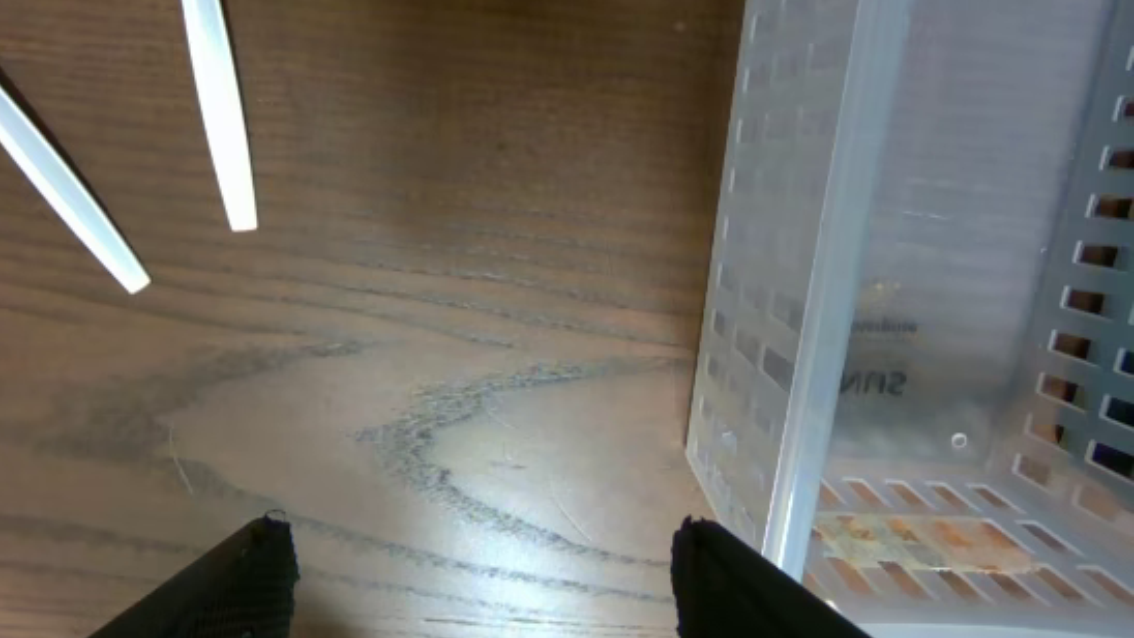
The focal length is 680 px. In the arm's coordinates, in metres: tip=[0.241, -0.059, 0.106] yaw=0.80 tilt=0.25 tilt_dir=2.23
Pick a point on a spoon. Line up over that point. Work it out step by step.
Spoon: pixel (50, 168)
Going straight down, the gripper lands at: (461, 348)
Error right in the image ≈ -0.121 m
Error up in the image ≈ 0.054 m
Image right, in the arm's axes = (cos(yaw), sin(yaw)) = (cos(0.80), sin(0.80)) = (0.697, 0.717)
Image up, in the arm's axes = (-sin(yaw), cos(yaw)) = (-0.717, 0.697)
Move = error right × image right + error up × image up = -0.121 × (0.697, 0.717) + 0.054 × (-0.717, 0.697) = (-0.123, -0.049) m
Goal = tip + move = (0.241, -0.059) + (-0.123, -0.049) = (0.118, -0.108) m
Length of the move = √((-0.123)² + (-0.049)²) = 0.132 m
Lined up before the move (within 0.02 m)? 0.132 ≥ 0.02, so no
